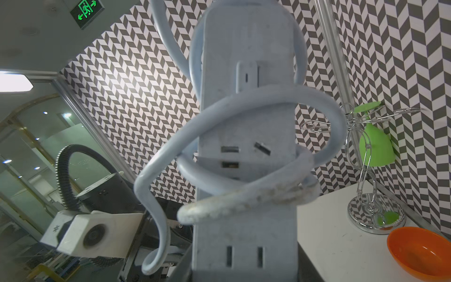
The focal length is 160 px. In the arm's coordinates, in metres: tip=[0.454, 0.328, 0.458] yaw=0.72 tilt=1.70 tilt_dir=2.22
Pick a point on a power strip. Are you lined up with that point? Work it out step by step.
Power strip: pixel (246, 129)
Where the gripper would land, going straight down: (240, 236)
Error right in the image ≈ 0.029 m
Error up in the image ≈ -0.002 m
Image right, in the arm's axes = (cos(yaw), sin(yaw)) = (cos(0.72), sin(0.72)) = (0.752, 0.659)
Image up, in the arm's axes = (-sin(yaw), cos(yaw)) = (-0.659, 0.752)
Move = error right · image right + error up · image up = 0.029 · (0.752, 0.659) + (-0.002) · (-0.659, 0.752) = (0.023, 0.018) m
New position = tip + move = (0.454, 0.328) + (0.023, 0.018) = (0.477, 0.346) m
Distance to move = √(0.023² + 0.018²) = 0.029 m
Lined up (within 0.02 m)? 0.029 ≥ 0.02, so no
